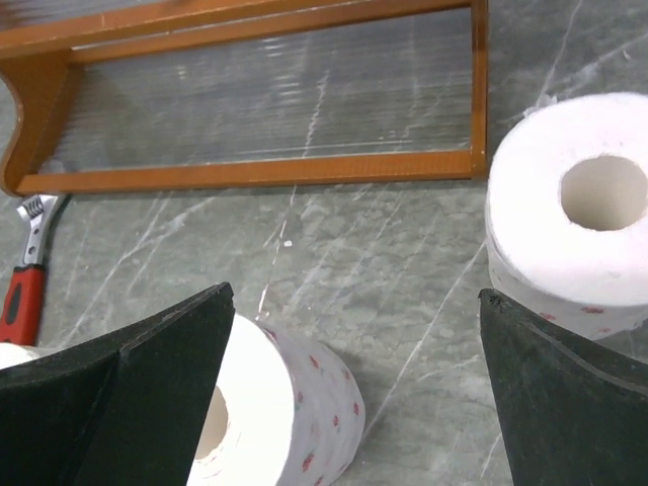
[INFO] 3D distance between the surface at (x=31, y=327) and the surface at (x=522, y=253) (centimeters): 45.1
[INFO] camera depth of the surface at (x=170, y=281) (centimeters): 41.2
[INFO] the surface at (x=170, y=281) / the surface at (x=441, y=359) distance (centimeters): 25.1
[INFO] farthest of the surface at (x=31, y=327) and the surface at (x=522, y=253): surface at (x=31, y=327)
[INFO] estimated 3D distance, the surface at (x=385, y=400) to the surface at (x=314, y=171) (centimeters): 18.8
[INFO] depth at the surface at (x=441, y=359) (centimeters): 30.3
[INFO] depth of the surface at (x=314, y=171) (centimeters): 36.9
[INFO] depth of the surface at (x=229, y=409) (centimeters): 22.4
